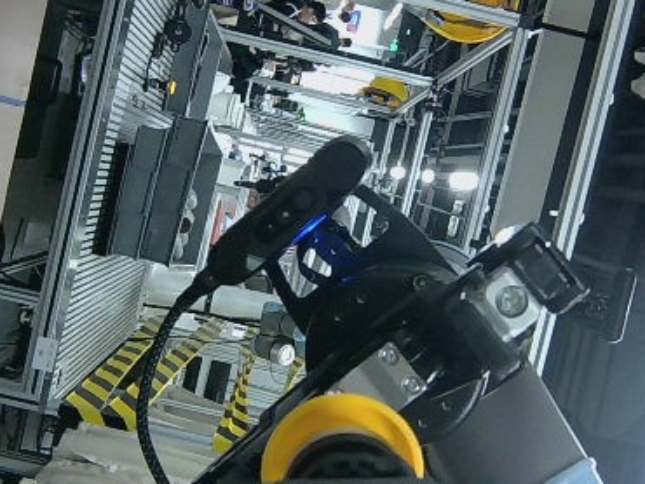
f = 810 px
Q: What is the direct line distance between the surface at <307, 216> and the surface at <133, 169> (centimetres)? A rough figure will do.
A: about 185 centimetres
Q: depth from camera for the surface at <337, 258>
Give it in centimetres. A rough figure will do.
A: about 35 centimetres
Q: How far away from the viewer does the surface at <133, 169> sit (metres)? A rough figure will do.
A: about 2.12 metres
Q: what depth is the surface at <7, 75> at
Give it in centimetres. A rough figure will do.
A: about 119 centimetres
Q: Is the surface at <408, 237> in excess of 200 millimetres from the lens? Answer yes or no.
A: yes
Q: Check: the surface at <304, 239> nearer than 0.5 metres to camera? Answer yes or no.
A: yes
